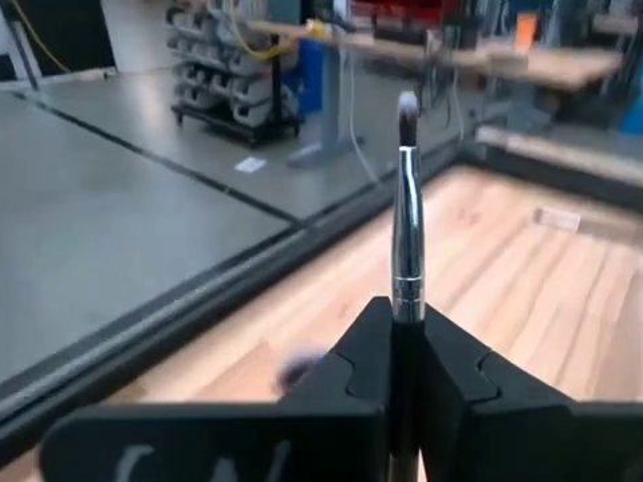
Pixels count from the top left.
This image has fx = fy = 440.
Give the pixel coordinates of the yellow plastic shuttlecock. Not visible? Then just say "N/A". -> N/A
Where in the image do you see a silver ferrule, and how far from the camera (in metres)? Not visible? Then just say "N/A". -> (406,284), 0.09 m
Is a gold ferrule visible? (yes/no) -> No
